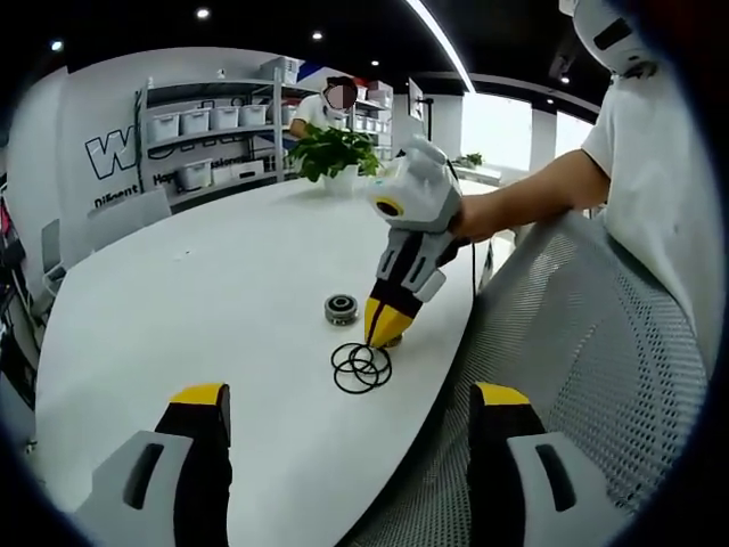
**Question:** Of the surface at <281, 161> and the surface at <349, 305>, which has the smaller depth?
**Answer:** surface at <349, 305>

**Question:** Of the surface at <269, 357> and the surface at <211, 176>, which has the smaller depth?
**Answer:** surface at <269, 357>

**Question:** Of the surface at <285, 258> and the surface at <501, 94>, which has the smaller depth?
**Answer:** surface at <285, 258>

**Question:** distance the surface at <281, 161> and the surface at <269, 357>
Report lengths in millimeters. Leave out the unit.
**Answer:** 2698

